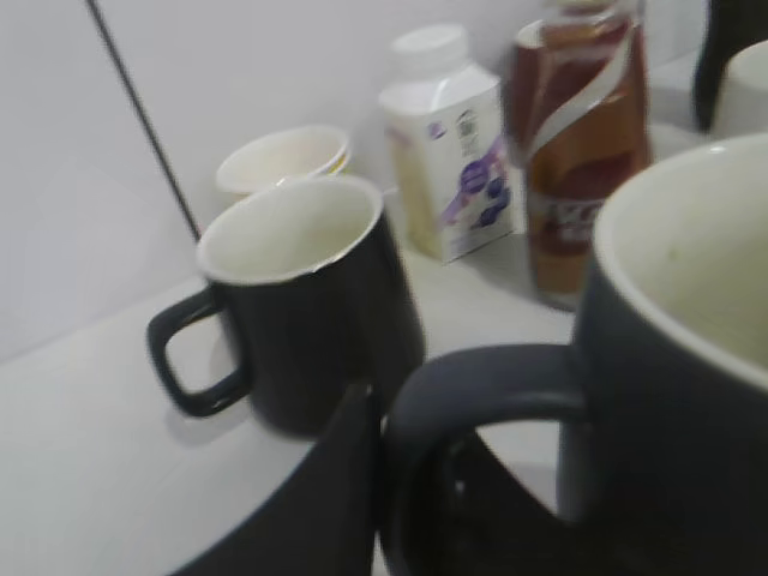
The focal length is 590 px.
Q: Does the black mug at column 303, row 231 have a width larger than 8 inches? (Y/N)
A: N
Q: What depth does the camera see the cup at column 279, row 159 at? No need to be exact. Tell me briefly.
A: About 13 inches.
